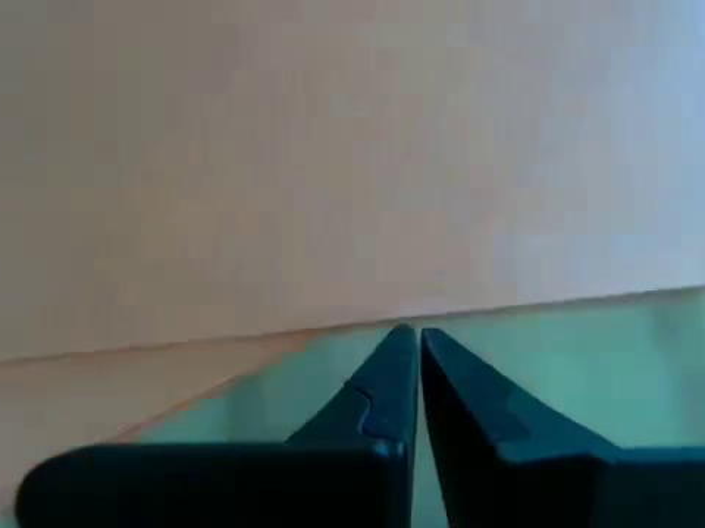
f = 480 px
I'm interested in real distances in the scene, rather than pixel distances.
[request] The spot at 50,335 and the spot at 530,191: distance?
[reply] approximately 13.7 centimetres
[request] Tell me the distance from the viewpoint to the spot at 247,354.
[reply] approximately 12.5 centimetres
[request] Let me know the depth of the spot at 451,305.
[reply] approximately 12.3 centimetres
[request] Of the spot at 366,393 and the spot at 334,317, which is a longer way from the camera?
[reply] the spot at 334,317
[request] So how far away from us is the spot at 50,335 in this picture?
[reply] approximately 13.3 centimetres
[request] What's the distance from my viewpoint to the spot at 221,363?
[reply] approximately 12.6 centimetres
